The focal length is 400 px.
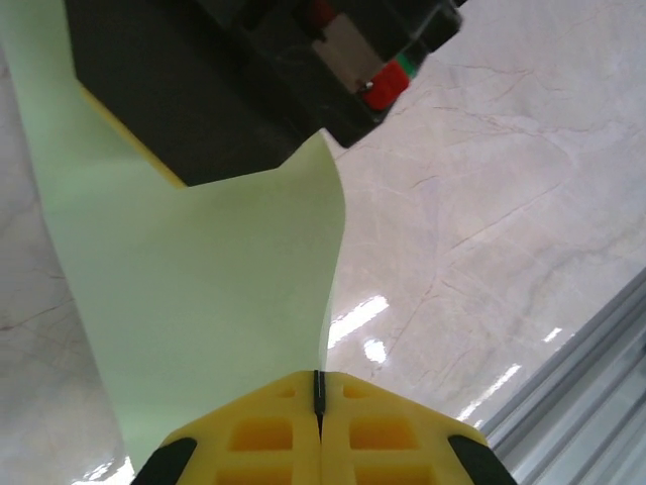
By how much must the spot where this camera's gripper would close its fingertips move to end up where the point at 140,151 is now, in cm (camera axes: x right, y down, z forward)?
(-4.6, -5.9, 0.9)

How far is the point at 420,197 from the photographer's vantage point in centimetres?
19.4

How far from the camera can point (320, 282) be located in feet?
0.558

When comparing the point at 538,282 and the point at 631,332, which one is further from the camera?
the point at 631,332

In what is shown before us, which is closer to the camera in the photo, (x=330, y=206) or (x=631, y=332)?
(x=330, y=206)

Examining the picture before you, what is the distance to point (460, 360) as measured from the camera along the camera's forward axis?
0.205 metres

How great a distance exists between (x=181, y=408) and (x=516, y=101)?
0.232 m

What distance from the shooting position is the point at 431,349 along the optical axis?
0.644ft

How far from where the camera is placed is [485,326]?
214 mm

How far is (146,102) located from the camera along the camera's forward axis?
0.089 metres

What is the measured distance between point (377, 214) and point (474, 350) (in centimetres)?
9.4

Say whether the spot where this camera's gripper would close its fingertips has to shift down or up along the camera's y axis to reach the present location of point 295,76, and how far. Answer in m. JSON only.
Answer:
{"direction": "up", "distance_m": 0.062}

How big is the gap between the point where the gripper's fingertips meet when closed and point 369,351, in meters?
0.091

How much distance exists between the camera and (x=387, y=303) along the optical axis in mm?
184

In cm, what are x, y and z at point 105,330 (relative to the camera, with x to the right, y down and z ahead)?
(-7.2, 2.9, 13.3)

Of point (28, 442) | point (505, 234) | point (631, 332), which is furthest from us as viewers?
point (631, 332)

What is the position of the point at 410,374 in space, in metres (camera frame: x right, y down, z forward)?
(0.045, 0.063, 0.190)

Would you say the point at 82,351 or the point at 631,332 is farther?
the point at 631,332

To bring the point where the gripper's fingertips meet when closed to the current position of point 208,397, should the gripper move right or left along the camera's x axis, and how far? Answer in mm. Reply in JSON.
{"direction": "left", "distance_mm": 42}

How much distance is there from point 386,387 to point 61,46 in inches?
7.21

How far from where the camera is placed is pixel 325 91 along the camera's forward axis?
62 mm

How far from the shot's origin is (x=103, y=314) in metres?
0.133

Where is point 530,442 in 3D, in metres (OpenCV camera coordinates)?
(0.127, 0.118, 0.233)

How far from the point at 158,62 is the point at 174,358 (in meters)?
0.103

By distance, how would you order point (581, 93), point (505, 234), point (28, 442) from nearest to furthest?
1. point (28, 442)
2. point (505, 234)
3. point (581, 93)

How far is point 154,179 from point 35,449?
0.309ft

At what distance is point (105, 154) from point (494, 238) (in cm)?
19.0
